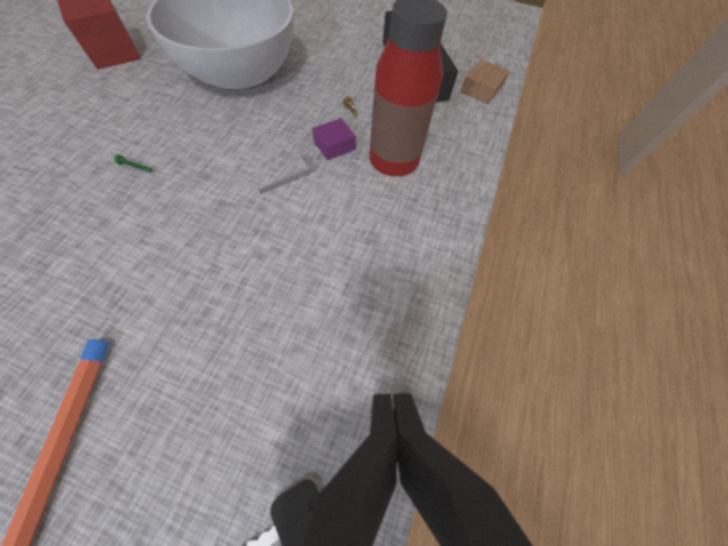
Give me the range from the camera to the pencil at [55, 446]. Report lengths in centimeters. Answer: 15.0cm
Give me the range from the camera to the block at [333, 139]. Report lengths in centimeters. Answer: 24.6cm
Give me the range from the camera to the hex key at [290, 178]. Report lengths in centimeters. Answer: 23.9cm
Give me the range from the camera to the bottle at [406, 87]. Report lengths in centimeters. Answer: 18.5cm
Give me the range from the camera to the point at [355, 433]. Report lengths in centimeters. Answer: 16.6cm
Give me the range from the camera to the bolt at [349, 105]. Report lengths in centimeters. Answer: 27.7cm
